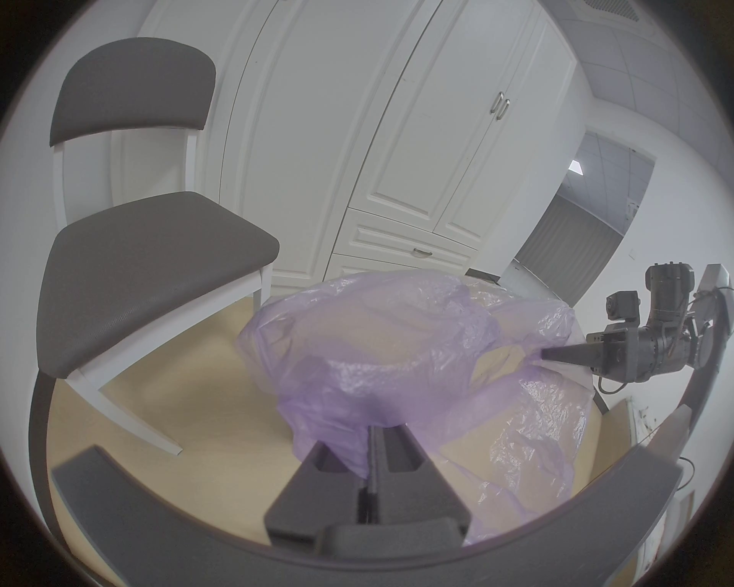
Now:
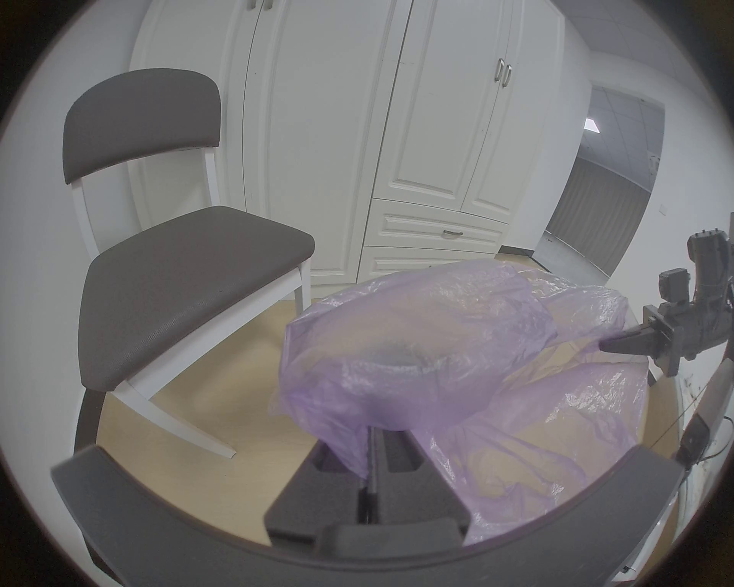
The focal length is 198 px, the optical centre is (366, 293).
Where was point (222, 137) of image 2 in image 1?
[209, 121]
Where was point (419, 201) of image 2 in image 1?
[394, 217]
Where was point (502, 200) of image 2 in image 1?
[475, 227]
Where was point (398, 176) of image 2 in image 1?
[377, 190]
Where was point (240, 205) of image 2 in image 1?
[214, 194]
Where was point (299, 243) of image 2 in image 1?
[264, 245]
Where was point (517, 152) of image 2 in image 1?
[497, 184]
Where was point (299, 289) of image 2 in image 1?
[258, 292]
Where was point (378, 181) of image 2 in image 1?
[356, 192]
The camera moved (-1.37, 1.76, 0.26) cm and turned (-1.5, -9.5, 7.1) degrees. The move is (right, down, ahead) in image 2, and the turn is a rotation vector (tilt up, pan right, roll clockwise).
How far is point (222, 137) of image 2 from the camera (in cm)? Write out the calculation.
Match in image 1: (209, 121)
Lens distortion: too large to triangulate
Depth by eye ≈ 36.7 cm
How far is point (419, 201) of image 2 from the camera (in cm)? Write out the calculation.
Match in image 1: (394, 217)
Lens distortion: small
Corrected for the turn = (394, 217) rotated by (1.5, 9.5, -7.1) degrees = (418, 203)
Shift in y = 203 − 201 = 2 px, too small to triangulate
Depth by eye ≈ 67.5 cm
